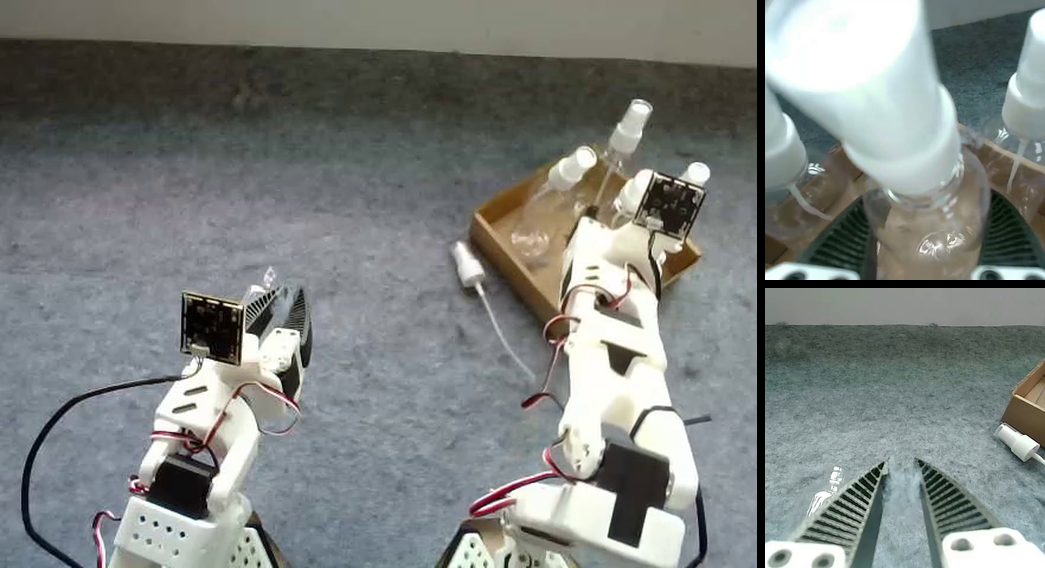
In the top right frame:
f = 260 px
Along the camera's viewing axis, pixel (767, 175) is 0.10m out.
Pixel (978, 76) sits 0.28m from the camera.
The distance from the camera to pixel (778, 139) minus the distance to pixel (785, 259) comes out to -0.09m.
